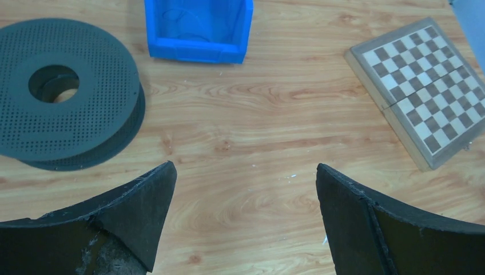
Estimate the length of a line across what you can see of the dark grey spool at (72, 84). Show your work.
Real span ~ 20.5 cm
Edge pixels: (72, 20), (72, 169)
Apparent span = 169 - 20 = 149 px
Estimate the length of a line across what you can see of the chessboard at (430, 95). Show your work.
Real span ~ 28.8 cm
Edge pixels: (388, 33), (465, 146)
Apparent span = sqrt((465 - 388)**2 + (146 - 33)**2) = 137 px
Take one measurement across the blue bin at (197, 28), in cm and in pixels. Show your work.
Real span ~ 15.0 cm
Edge pixels: (147, 31), (249, 31)
Apparent span = 249 - 147 = 102 px
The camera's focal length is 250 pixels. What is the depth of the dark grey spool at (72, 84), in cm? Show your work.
Distance = focal length * real span / apparent span = 250 * 20.5 / 149 = 34.4 cm
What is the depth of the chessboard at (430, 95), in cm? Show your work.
Distance = focal length * real span / apparent span = 250 * 28.8 / 137 = 52.6 cm
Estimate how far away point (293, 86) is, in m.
0.473
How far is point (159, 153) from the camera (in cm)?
37.6
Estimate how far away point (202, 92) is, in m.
0.424
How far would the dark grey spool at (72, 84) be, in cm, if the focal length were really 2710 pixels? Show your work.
Distance = focal length * real span / apparent span = 2710 * 20.5 / 149 = 372.9 cm
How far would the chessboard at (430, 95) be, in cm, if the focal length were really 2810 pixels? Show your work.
Distance = focal length * real span / apparent span = 2810 * 28.8 / 137 = 590.7 cm
